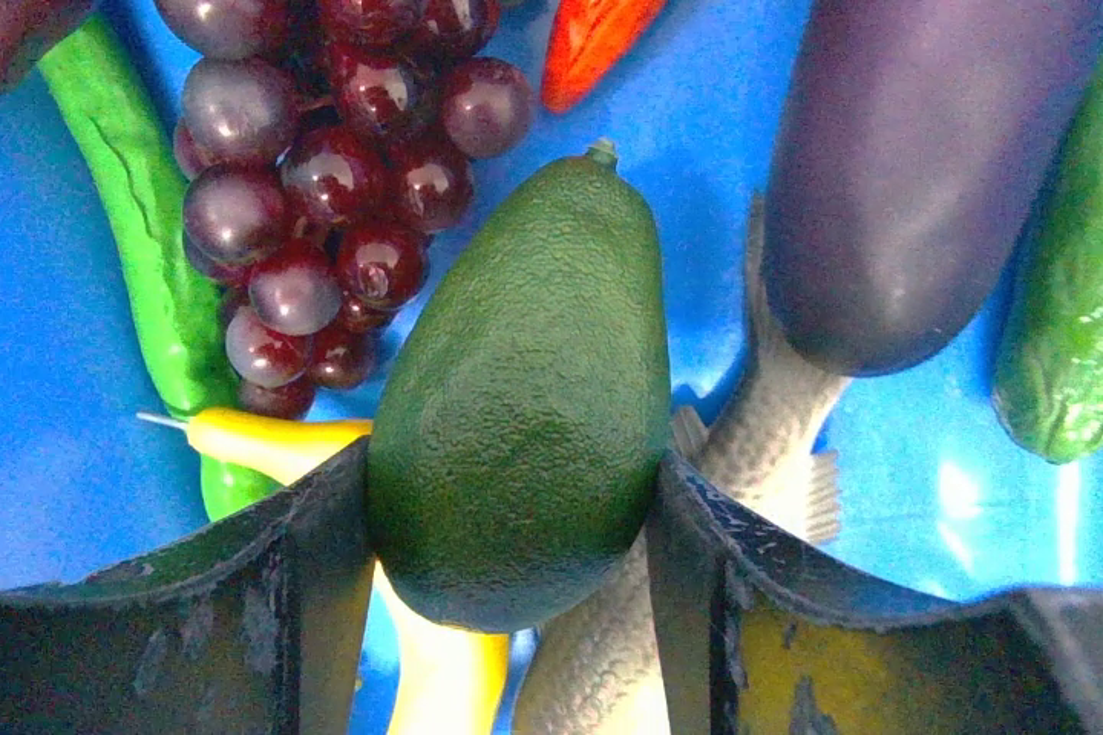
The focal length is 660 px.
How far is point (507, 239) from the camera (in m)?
0.118
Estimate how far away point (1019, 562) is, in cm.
18.7
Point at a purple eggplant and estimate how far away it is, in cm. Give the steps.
Pixel: (939, 83)
Edge pixels: (781, 123), (1032, 204)
Size in the image = √((1032 − 781)² + (204 − 123)²) = 264 px
Actual size ≈ 4.8 cm
Distance from the camera = focal length × actual size ÷ size in the image = 660 × 4.8 ÷ 264 = 12.0 cm
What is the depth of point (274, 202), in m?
0.133
